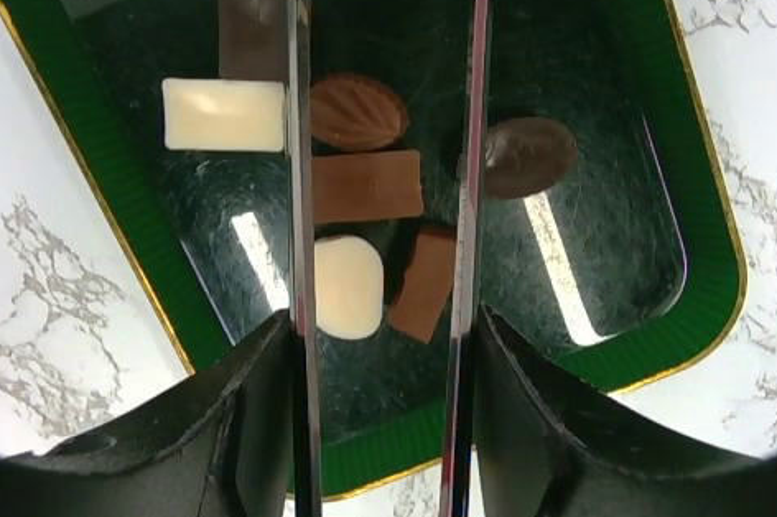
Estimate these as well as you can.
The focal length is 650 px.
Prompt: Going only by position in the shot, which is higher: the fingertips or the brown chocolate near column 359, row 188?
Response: The brown chocolate near column 359, row 188.

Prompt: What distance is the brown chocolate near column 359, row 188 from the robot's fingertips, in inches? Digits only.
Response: 2.5

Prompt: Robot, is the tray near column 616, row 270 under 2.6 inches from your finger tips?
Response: No.

